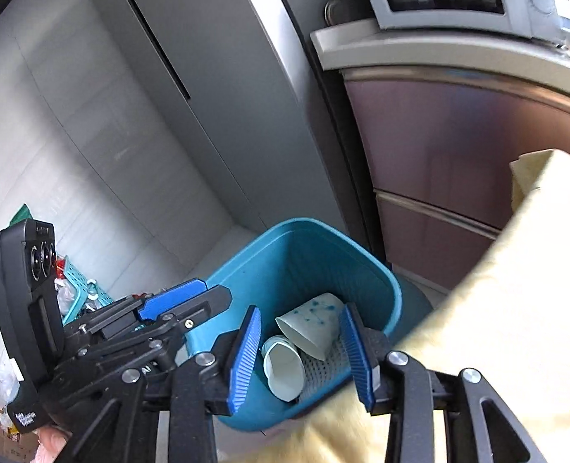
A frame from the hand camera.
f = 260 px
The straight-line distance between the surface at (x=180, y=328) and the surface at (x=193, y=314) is 1.7 cm.
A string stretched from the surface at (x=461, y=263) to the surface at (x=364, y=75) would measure 51.9 cm.
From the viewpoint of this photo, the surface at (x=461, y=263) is 55.0 cm away.
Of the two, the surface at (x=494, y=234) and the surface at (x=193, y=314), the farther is the surface at (x=494, y=234).
